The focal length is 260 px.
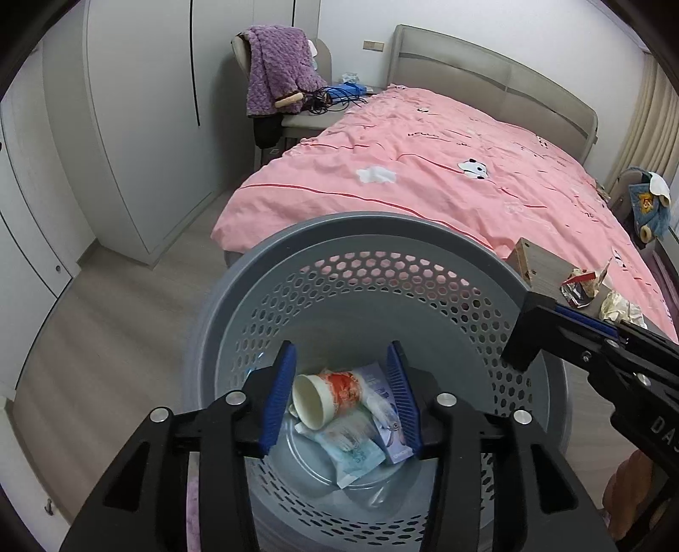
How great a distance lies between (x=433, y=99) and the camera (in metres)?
1.246

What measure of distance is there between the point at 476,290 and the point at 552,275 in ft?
0.425

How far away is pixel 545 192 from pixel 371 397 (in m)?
0.746

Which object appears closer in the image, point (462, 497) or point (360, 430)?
point (462, 497)

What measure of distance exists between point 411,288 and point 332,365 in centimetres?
14.8

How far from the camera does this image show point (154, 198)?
2.809ft

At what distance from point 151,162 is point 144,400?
2.980ft

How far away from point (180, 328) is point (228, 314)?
849 mm

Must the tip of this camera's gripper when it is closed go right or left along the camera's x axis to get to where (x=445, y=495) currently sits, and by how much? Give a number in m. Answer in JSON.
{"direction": "right", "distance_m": 0.024}

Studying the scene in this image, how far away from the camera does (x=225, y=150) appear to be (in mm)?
1180

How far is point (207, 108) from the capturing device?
90.1 cm

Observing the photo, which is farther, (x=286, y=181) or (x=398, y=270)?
(x=286, y=181)

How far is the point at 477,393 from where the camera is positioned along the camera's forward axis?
0.762 feet

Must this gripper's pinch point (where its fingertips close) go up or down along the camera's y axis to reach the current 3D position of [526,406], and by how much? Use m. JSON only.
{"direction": "down", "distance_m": 0.062}

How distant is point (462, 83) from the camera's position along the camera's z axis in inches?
53.37

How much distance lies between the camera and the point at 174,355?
29.70 inches

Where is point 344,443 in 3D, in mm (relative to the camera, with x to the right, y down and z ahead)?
(4, 197, 295)

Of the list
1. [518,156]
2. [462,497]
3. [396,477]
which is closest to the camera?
[462,497]

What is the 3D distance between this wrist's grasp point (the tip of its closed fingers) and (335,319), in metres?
0.151

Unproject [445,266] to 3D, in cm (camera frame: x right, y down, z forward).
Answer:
(9.8, -2.2, 23.1)

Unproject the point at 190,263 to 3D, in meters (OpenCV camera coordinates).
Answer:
(-0.657, -0.118, 1.005)

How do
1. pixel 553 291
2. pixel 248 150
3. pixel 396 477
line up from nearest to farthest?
pixel 553 291 < pixel 396 477 < pixel 248 150

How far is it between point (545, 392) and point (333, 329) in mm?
223

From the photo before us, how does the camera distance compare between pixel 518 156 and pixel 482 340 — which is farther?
pixel 518 156

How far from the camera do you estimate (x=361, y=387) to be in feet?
1.069

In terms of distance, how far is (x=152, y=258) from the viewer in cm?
95.9

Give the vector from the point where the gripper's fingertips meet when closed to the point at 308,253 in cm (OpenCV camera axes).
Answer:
(-2.6, -6.4, 7.8)
